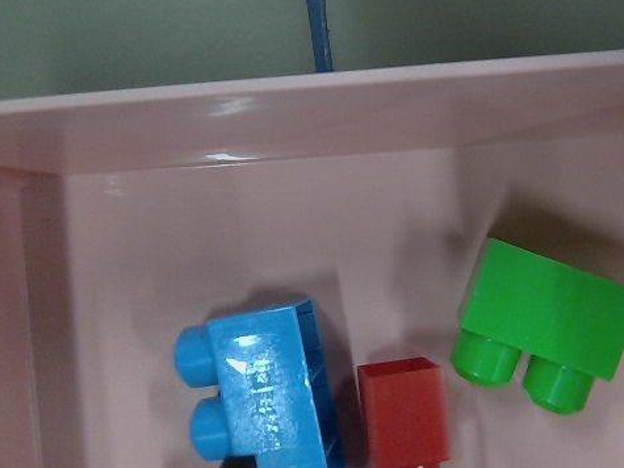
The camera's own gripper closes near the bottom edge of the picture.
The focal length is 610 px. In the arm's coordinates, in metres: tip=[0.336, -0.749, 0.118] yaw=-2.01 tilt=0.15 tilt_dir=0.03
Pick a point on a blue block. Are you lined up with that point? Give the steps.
Blue block: at (276, 426)
Where the gripper would land: (439, 397)
Error right in the picture ~ -0.066 m
Error up in the picture ~ -0.011 m
Picture right, in the arm's axes = (cos(yaw), sin(yaw)) = (cos(-2.01), sin(-2.01)) = (-0.425, -0.905)
Picture up, in the arm's axes = (-sin(yaw), cos(yaw)) = (0.905, -0.425)
Move = error right * picture right + error up * picture up = -0.066 * (-0.425, -0.905) + (-0.011) * (0.905, -0.425) = (0.018, 0.064) m
Target = tip + move = (0.336, -0.749) + (0.018, 0.064) = (0.354, -0.685) m
Length of the move = sqrt(0.018**2 + 0.064**2) = 0.066 m
Lined up (within 0.02 m)? 0.066 >= 0.02, so no
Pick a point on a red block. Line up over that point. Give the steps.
Red block: at (405, 429)
Where the gripper would land: (439, 397)
Error right in the picture ~ -0.014 m
Error up in the picture ~ -0.013 m
Picture right, in the arm's axes = (cos(yaw), sin(yaw)) = (cos(-2.01), sin(-2.01)) = (-0.425, -0.905)
Picture up, in the arm's axes = (-sin(yaw), cos(yaw)) = (0.905, -0.425)
Move = error right * picture right + error up * picture up = -0.014 * (-0.425, -0.905) + (-0.013) * (0.905, -0.425) = (-0.006, 0.018) m
Target = tip + move = (0.336, -0.749) + (-0.006, 0.018) = (0.330, -0.731) m
Length of the move = sqrt((-0.006)**2 + 0.018**2) = 0.019 m
Lined up to begin with (within 0.02 m)? 0.019 < 0.02, so yes
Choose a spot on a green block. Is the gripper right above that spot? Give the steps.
Green block: at (548, 324)
Where the gripper would land: (439, 397)
Error right in the picture ~ 0.043 m
Error up in the picture ~ 0.029 m
Picture right, in the arm's axes = (cos(yaw), sin(yaw)) = (cos(-2.01), sin(-2.01)) = (-0.425, -0.905)
Picture up, in the arm's axes = (-sin(yaw), cos(yaw)) = (0.905, -0.425)
Move = error right * picture right + error up * picture up = 0.043 * (-0.425, -0.905) + 0.029 * (0.905, -0.425) = (0.008, -0.051) m
Target = tip + move = (0.336, -0.749) + (0.008, -0.051) = (0.344, -0.800) m
Length of the move = sqrt(0.008**2 + (-0.051)**2) = 0.052 m
Lined up (within 0.02 m)? 0.052 >= 0.02, so no
